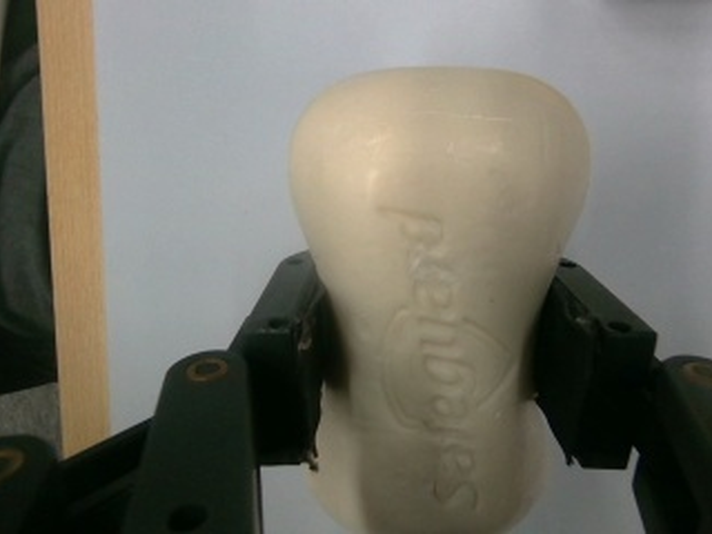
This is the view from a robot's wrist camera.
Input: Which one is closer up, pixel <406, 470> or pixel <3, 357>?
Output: Pixel <406, 470>
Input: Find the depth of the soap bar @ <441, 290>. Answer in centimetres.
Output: Around 6.5 centimetres
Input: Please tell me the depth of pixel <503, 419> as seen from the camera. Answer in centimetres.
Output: Around 7.2 centimetres
